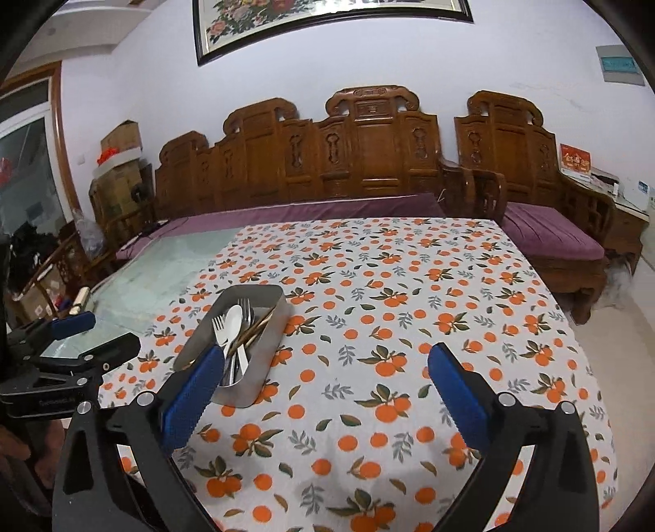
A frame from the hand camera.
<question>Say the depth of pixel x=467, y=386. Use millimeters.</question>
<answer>77 mm from the camera.</answer>
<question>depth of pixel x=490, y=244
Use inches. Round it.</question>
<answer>I'd say 21 in.</answer>
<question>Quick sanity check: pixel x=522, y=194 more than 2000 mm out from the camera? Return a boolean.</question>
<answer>False</answer>
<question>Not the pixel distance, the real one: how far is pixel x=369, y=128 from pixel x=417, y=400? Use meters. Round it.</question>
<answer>Estimated: 1.35 m.</answer>
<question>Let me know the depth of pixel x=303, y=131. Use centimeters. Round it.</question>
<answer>Somewhere near 129 cm.</answer>
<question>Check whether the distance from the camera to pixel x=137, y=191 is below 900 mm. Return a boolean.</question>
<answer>False</answer>
